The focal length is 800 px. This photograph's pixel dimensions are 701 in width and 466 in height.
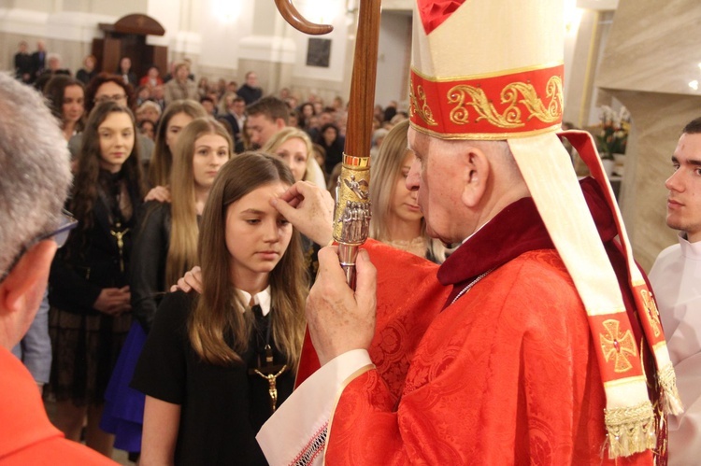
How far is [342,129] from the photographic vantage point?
10.3m

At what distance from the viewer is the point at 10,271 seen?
3.57ft

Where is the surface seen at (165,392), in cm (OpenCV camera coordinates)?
(-55, 47, 236)

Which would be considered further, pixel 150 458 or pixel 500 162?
pixel 150 458

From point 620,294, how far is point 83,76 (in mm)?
14566

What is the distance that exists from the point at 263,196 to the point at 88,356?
73.4 inches

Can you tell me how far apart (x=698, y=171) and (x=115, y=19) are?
17336mm

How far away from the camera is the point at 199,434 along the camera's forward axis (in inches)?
93.0

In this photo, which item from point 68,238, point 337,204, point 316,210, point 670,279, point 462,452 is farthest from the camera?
point 68,238

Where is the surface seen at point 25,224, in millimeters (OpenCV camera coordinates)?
(-432, -11, 1062)

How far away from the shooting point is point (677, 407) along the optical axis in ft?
5.28

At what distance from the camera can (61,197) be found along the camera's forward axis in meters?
1.13

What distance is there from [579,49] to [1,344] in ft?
41.8

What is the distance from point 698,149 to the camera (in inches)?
121

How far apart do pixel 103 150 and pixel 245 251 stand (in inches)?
77.5

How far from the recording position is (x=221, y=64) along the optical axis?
65.1 ft

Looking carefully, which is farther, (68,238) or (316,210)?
(68,238)

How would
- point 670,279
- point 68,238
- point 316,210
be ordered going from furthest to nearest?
point 68,238 > point 670,279 > point 316,210

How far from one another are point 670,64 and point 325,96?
46.1ft

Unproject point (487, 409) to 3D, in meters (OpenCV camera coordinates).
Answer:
(0.25, 0.33, 1.48)

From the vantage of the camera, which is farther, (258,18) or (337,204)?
(258,18)

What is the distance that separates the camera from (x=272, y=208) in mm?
2611

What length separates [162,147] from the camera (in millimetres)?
4633
